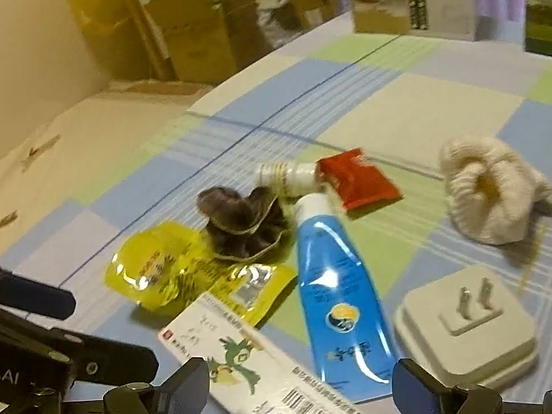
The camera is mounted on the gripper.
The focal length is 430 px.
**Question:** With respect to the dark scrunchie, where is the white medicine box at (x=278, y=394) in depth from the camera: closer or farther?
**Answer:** closer

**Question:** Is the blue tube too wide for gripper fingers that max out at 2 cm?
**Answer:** yes

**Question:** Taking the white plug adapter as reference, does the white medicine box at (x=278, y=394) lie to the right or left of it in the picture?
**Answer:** left

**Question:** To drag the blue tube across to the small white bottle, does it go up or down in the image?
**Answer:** up

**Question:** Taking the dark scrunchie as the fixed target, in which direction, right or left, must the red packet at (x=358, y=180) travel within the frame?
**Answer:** left

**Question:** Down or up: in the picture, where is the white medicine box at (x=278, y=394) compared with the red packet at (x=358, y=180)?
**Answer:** down

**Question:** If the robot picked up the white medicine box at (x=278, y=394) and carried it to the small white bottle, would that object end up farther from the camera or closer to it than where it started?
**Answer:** farther

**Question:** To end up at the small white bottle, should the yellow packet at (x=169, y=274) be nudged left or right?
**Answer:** right

